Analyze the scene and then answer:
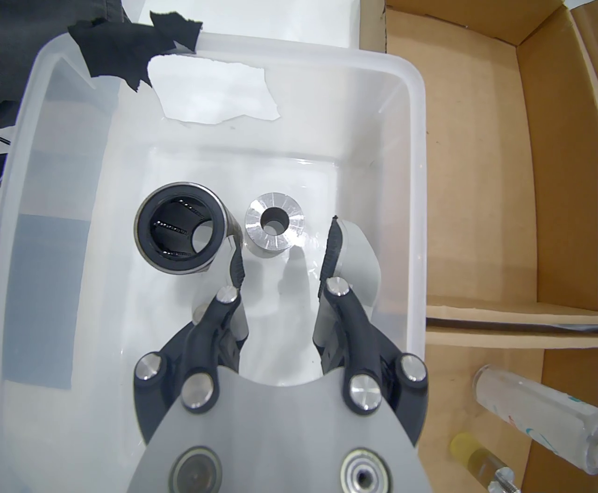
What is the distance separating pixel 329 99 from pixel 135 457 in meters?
0.306

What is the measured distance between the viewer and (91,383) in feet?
0.555

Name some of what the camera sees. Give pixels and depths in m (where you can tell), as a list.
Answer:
- black-and-steel linear bearing (180, 228): 0.153 m
- clear plastic bin (411, 139)
- smaller silver bushing (274, 225): 0.157 m

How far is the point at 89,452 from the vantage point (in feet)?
0.532

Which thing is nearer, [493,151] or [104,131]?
[104,131]

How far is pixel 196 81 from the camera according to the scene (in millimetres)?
125

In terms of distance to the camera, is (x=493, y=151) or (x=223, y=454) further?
(x=493, y=151)

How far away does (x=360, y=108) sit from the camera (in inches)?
5.47

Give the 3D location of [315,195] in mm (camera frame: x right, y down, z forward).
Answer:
(20, -38, 200)

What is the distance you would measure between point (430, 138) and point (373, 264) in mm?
186

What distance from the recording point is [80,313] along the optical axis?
174mm

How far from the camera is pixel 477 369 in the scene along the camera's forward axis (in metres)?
0.192

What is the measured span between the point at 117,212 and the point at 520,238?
37.9cm

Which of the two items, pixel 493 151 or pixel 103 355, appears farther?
pixel 493 151

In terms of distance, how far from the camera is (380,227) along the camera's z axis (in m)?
0.133

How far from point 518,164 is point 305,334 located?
0.279 meters

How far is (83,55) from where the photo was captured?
0.344 ft

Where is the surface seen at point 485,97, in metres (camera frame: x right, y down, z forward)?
(0.208, -0.152, 0.223)
